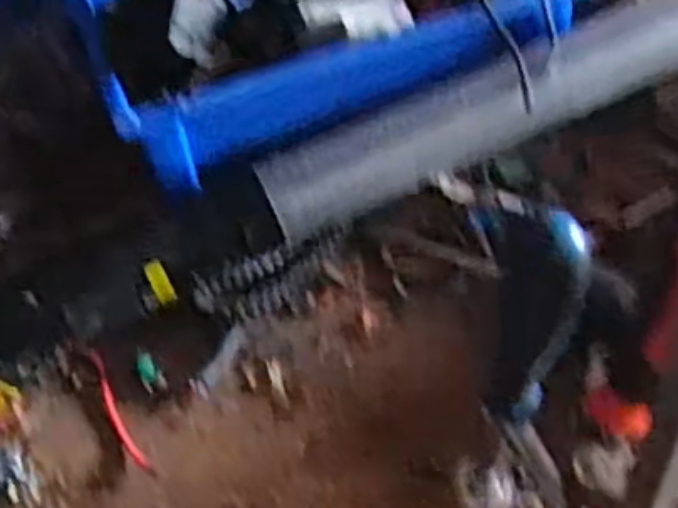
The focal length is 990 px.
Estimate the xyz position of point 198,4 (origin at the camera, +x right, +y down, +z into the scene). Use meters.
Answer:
(-0.089, -0.157, 0.605)

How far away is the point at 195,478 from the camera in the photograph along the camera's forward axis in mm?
515

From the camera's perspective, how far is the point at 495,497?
1.625 ft

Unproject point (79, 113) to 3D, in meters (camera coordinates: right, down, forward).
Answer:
(-0.179, -0.097, 0.657)

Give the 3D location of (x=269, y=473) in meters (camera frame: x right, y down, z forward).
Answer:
(-0.038, 0.113, 0.518)

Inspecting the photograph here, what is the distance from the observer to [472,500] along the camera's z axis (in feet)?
1.62

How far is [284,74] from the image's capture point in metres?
0.59

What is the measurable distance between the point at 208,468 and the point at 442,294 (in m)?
0.17

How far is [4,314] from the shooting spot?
1.973 ft

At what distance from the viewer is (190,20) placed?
60.0 cm

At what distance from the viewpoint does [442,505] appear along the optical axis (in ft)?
1.64

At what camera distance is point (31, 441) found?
1.750ft

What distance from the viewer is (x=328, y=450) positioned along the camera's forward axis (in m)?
0.53
